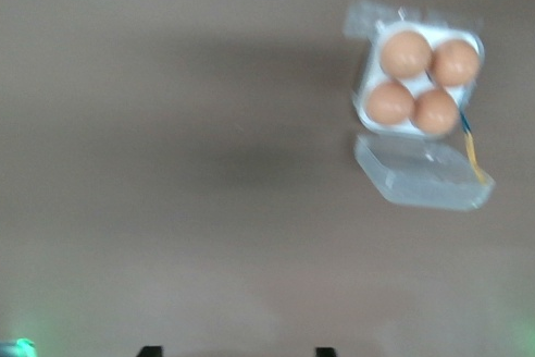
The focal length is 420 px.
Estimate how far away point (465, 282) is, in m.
0.595
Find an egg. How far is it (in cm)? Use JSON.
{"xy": [406, 53], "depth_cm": 35.3}
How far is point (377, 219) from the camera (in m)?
0.514
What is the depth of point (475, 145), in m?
0.465
